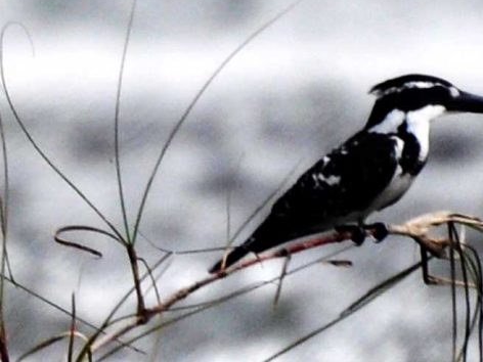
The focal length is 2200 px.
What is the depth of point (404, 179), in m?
1.68
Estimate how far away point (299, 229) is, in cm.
162.9
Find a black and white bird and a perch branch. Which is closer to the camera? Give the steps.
Black and white bird: at (366, 164), depth ~ 167.2 cm
Perch branch: at (292, 249), depth ~ 134.9 cm
Compare the depths: 134.9 < 167.2
Closer: perch branch
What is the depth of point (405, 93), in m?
1.69
